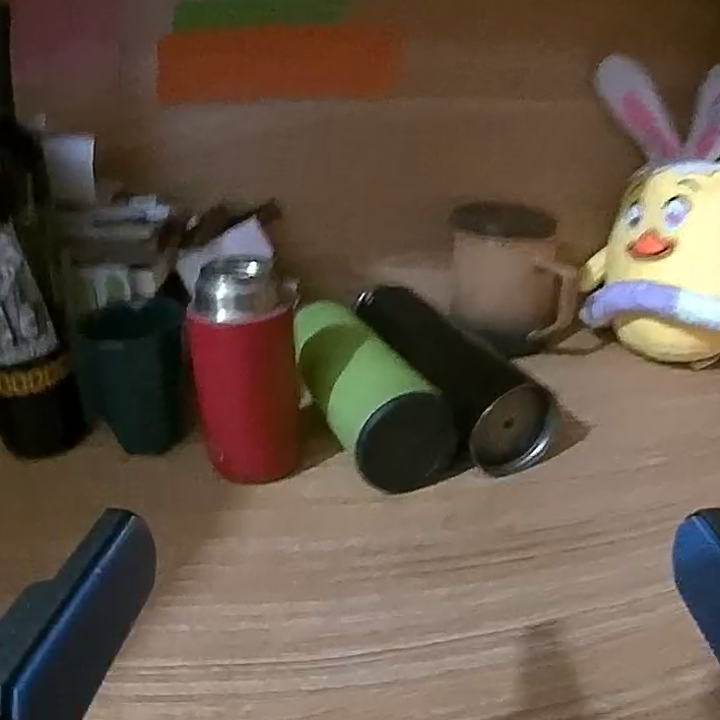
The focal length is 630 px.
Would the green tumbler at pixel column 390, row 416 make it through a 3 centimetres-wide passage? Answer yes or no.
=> no
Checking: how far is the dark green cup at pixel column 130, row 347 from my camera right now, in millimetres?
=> The dark green cup at pixel column 130, row 347 lies at roughly 337 millimetres from the camera.
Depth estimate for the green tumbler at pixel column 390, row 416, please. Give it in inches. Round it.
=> The distance between the lens and the green tumbler at pixel column 390, row 416 is 13 inches.
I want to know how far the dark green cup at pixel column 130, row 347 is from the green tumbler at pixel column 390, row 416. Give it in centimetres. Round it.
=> The Euclidean distance from the dark green cup at pixel column 130, row 347 to the green tumbler at pixel column 390, row 416 measures 16 centimetres.
